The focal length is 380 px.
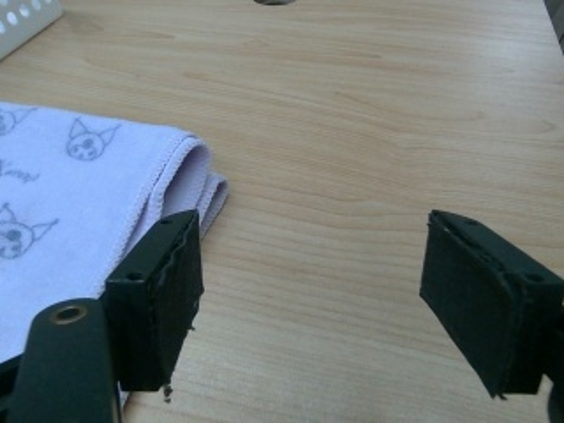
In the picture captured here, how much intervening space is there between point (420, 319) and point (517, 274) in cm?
10.1

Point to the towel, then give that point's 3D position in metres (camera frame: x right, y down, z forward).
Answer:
(11,194), at (-0.127, -0.008, 0.177)

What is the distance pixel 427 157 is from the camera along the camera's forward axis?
0.223 meters

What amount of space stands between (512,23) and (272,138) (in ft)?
0.813

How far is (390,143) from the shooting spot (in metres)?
0.233

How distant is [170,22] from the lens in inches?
13.64

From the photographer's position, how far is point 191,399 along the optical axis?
14.4 cm

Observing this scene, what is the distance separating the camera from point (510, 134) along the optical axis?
23.5 centimetres

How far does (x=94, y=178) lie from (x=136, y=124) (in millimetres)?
36

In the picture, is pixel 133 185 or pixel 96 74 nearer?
pixel 133 185

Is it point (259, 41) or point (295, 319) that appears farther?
point (259, 41)

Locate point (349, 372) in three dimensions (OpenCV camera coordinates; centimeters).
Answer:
(2.6, 6.2, 14.8)

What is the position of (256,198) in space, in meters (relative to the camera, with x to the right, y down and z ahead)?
(-0.014, -0.007, 0.208)

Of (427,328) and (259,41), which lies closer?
(427,328)

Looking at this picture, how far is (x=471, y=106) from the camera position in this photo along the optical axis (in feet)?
0.833

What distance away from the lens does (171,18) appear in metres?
0.351

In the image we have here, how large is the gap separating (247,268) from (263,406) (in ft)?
0.197

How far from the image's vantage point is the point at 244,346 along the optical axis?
6.14 inches
